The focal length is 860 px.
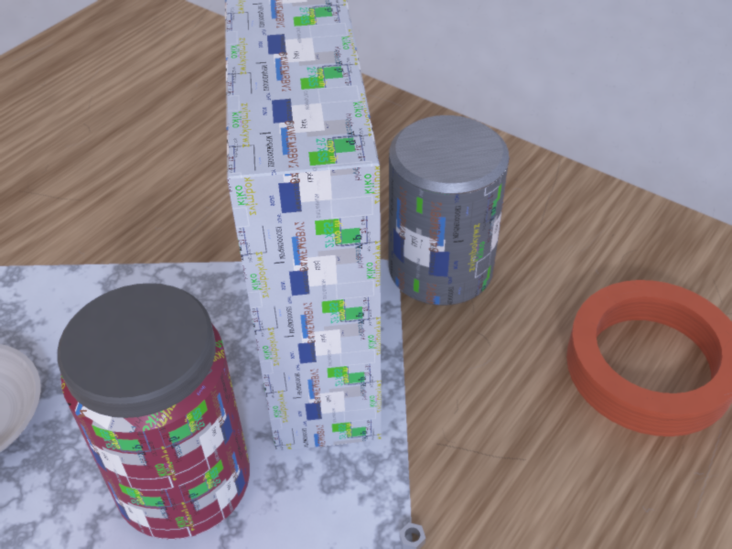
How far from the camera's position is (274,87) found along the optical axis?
0.395 m

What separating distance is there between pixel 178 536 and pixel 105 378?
0.127 metres

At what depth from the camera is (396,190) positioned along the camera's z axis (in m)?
0.531

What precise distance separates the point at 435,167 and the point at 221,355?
0.595 feet

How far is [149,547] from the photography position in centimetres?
47.2

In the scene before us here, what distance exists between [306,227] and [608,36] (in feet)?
5.661

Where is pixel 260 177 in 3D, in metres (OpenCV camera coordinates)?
(-0.044, -0.040, 0.355)

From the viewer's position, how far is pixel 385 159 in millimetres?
693

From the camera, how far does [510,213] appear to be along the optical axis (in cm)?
64.8

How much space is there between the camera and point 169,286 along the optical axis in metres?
0.421

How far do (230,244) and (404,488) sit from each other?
0.767 feet

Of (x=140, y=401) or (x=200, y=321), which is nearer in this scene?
(x=140, y=401)

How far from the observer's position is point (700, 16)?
197.2 centimetres

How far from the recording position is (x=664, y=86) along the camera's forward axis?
179.2 centimetres

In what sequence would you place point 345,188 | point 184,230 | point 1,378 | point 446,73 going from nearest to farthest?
point 345,188 < point 1,378 < point 184,230 < point 446,73

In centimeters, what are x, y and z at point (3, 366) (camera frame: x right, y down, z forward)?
(-23.0, 5.8, 54.5)

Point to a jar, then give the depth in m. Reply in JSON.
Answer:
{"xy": [156, 408], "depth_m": 0.385}

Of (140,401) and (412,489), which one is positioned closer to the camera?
(140,401)
